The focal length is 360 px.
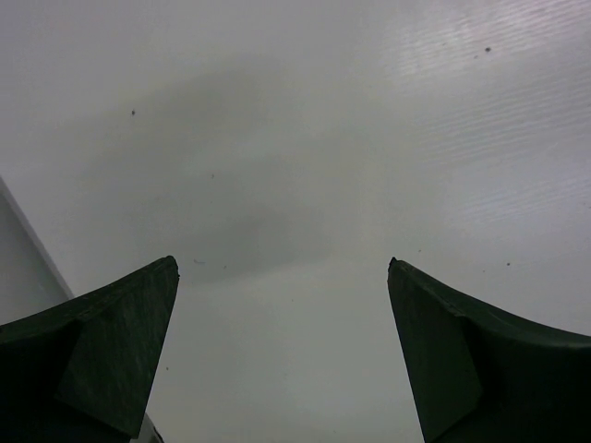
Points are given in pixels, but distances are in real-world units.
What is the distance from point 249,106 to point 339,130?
0.221 ft

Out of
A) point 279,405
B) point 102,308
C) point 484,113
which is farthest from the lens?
point 279,405

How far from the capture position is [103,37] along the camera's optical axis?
25.4cm

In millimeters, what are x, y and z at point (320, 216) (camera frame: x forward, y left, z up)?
(289, -17, 4)

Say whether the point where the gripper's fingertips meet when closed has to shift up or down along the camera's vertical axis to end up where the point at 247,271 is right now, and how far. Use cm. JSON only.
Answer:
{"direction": "down", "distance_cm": 2.5}

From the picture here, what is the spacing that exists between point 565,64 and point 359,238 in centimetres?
18.0

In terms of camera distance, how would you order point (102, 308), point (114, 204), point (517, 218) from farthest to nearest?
point (114, 204) → point (517, 218) → point (102, 308)

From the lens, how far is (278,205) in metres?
0.289

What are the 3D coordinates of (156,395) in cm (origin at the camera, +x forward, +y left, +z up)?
(38.3, 15.2, -18.5)

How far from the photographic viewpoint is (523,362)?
6.1 cm

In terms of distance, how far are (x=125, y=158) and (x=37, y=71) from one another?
0.086 meters

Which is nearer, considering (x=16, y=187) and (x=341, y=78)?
(x=341, y=78)

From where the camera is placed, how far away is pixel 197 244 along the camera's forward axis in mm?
309

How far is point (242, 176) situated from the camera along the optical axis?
28.3 centimetres

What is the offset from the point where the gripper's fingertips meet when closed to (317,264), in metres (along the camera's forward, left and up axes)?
(0.156, -0.022, -0.017)

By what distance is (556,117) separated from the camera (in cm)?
24.5

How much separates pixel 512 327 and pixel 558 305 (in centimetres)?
28.1

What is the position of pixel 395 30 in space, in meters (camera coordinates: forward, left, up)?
(0.235, -0.063, 0.125)

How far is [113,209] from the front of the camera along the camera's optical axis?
11.95 inches

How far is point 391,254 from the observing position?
0.295 m

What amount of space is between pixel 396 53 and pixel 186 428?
0.421m

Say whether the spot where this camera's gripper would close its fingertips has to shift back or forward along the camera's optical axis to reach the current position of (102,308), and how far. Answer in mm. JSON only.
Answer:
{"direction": "back", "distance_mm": 57}

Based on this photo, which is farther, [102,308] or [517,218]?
[517,218]

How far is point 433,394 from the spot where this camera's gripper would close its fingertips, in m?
0.072

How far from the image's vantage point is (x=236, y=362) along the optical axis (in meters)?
0.354

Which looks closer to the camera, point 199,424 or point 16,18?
point 16,18

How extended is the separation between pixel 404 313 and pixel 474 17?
0.674 feet
